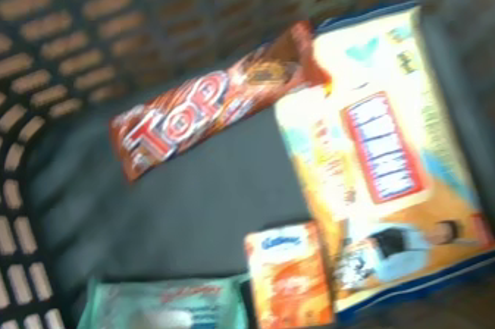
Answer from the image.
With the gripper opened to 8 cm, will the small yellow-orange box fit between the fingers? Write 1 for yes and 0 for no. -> 1
